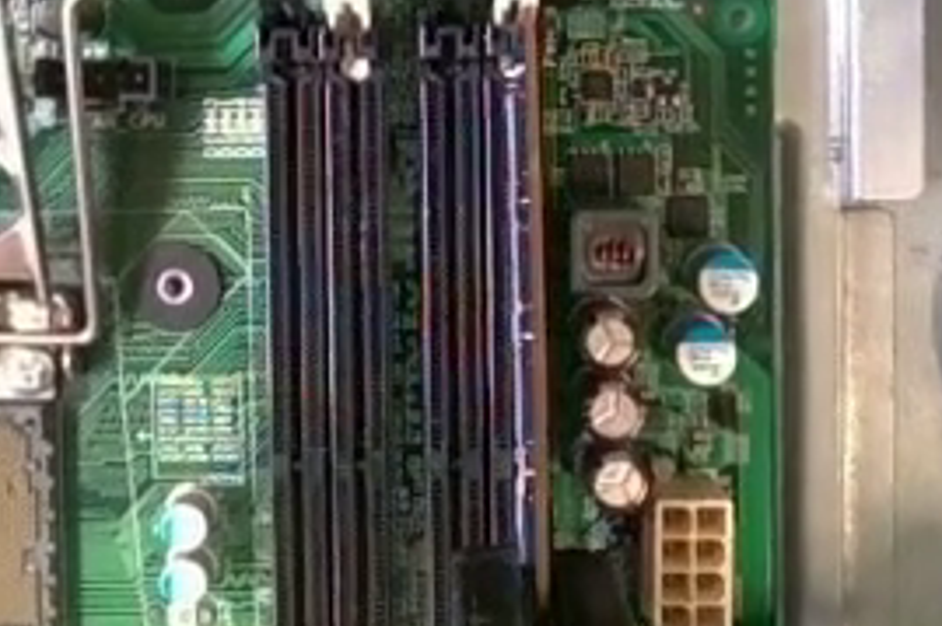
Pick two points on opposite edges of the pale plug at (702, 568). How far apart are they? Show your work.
Actual span ≈ 1.1 cm
Opposite edges: (646, 568), (733, 568)
Span in pixels = 733 - 646 = 87 px
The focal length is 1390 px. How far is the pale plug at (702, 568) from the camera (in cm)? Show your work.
Depth = focal length × actual span / span in pixels = 1390 × 1.1 / 87 = 17.6 cm
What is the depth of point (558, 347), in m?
0.179
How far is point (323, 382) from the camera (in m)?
0.180
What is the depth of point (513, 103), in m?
0.171
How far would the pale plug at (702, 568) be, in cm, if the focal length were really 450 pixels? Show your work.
Depth = focal length × actual span / span in pixels = 450 × 1.1 / 87 = 5.7 cm
